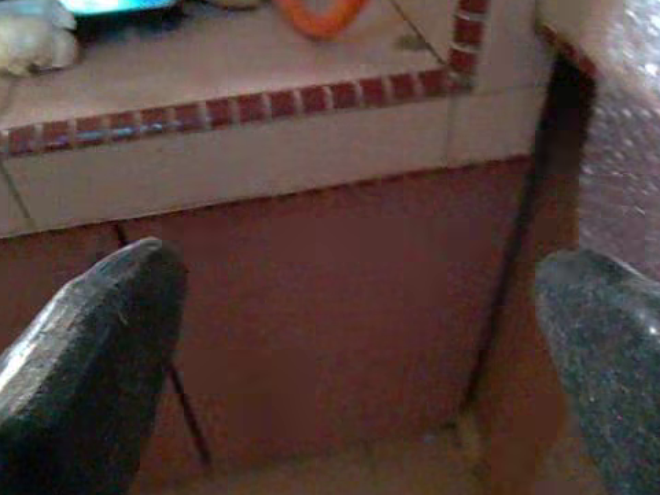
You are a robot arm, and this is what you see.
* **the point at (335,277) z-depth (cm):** 49.7
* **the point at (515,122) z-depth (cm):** 39.1
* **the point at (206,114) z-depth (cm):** 33.6
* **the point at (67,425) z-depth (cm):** 6.0
